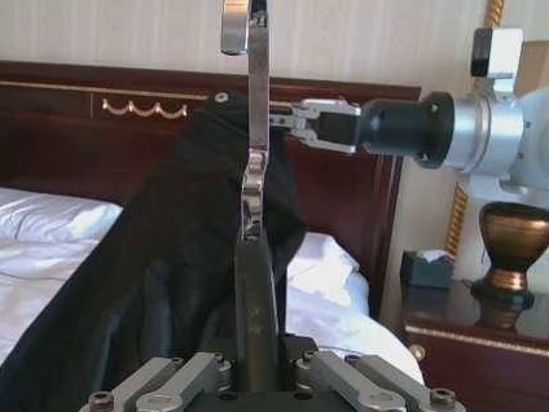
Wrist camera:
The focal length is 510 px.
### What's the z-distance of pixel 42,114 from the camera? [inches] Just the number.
79.0

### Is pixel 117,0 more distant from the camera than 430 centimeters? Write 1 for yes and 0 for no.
0

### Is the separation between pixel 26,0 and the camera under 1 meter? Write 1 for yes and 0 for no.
0

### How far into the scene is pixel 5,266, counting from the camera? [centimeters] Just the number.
113.8

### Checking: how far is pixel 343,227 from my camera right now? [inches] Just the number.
73.1

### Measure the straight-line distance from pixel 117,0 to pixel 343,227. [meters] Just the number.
1.218

